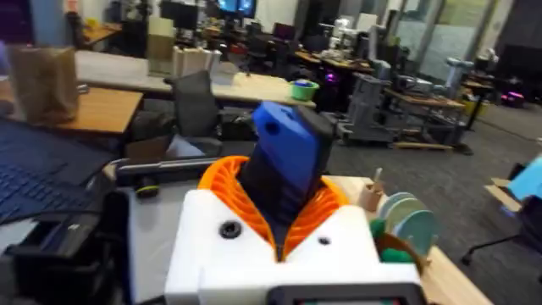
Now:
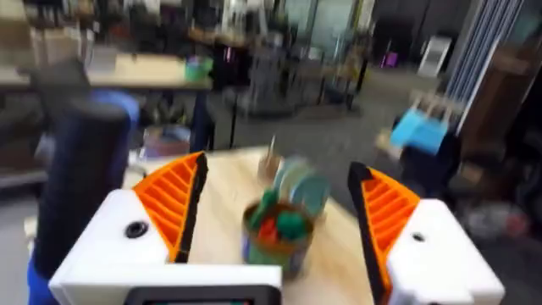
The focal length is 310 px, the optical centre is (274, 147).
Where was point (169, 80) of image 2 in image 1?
[276, 98]
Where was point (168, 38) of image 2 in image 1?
[277, 58]
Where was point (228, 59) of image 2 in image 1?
[330, 82]
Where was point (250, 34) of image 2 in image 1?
[357, 56]
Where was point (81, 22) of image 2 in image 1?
[209, 39]
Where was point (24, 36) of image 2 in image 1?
[170, 50]
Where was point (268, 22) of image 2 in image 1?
[378, 44]
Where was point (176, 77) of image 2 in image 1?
[283, 96]
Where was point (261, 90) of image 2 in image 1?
[360, 114]
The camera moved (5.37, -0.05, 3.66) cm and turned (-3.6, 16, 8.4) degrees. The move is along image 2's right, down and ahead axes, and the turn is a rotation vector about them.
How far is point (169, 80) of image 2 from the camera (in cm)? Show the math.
Same point in image 1: (276, 98)
Lens distortion: small
Corrected for the turn = (276, 98) rotated by (3.6, -16, -8.4) degrees = (178, 82)
Parallax in x = 178 - 169 = 9 px, too small to triangulate
Depth: about 219.6 cm
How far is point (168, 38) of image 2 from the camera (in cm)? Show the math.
Same point in image 1: (277, 58)
Lens distortion: small
Corrected for the turn = (277, 58) rotated by (3.6, -16, -8.4) degrees = (172, 39)
Parallax in x = 172 - 168 = 4 px, too small to triangulate
Depth: about 511.7 cm
